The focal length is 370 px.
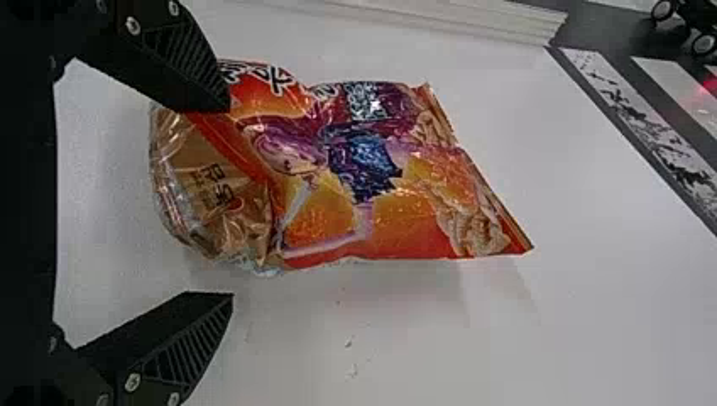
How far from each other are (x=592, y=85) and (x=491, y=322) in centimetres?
253.7

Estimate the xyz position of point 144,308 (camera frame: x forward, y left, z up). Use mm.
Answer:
(184, 111, -54)

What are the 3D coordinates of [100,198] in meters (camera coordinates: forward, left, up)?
(0.212, 0.153, 0.002)

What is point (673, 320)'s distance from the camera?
10.87 inches

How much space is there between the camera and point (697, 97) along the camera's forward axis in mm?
2608

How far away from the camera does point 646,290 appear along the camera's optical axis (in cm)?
28.8

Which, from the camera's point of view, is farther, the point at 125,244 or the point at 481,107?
the point at 481,107

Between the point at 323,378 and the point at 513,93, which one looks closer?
the point at 323,378

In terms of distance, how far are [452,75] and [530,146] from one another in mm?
114

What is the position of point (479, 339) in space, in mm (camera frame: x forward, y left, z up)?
(224, -71, -85)

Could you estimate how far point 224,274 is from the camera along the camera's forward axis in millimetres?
205

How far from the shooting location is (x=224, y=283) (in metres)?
0.203

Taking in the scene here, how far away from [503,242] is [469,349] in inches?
2.64

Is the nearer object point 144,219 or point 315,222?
point 315,222

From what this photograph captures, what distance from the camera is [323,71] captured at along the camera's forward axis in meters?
0.342

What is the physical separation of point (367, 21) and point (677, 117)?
2757 mm

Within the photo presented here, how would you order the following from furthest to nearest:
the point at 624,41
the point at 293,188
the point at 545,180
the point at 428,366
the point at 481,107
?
the point at 624,41
the point at 481,107
the point at 545,180
the point at 428,366
the point at 293,188

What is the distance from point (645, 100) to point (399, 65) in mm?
2669

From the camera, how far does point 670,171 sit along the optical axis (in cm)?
190.0

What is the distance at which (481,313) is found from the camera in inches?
9.27

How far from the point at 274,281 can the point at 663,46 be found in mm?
4073

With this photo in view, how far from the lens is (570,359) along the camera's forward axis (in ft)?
0.764

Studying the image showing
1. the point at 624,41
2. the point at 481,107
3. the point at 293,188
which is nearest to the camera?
the point at 293,188
